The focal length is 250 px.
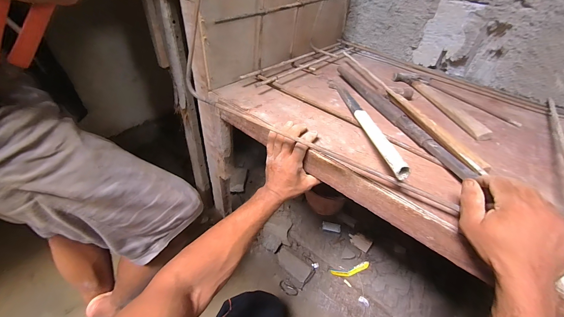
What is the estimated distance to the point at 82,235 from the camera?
1.269 feet

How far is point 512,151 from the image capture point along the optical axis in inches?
19.66

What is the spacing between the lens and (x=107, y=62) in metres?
1.15

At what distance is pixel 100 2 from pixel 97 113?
507 millimetres

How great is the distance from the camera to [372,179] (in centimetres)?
41.8

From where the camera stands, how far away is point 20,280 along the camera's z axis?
33.34 inches

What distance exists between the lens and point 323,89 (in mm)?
664

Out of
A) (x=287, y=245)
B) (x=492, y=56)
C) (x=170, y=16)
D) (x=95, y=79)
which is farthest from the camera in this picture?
(x=95, y=79)

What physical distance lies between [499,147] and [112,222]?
721mm

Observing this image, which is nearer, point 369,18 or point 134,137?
point 369,18

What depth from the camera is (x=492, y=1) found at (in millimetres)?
666

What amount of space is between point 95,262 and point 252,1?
0.77 metres

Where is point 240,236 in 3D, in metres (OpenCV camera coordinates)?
(-0.072, 0.138, 0.434)

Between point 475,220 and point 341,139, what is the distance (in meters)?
0.25

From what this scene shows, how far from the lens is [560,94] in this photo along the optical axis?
65.8 centimetres

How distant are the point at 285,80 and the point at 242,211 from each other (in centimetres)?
40.1

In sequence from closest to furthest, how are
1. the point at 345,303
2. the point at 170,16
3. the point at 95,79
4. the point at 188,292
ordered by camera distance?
the point at 188,292 < the point at 170,16 < the point at 345,303 < the point at 95,79

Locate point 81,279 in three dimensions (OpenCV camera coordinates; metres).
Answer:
(-0.509, 0.308, 0.628)

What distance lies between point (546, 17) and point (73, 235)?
3.654 ft

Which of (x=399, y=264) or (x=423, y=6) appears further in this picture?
(x=399, y=264)

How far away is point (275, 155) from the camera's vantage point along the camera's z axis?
1.678 ft

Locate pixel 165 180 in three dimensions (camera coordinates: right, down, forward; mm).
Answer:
(-208, 40, 441)

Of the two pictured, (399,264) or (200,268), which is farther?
(399,264)
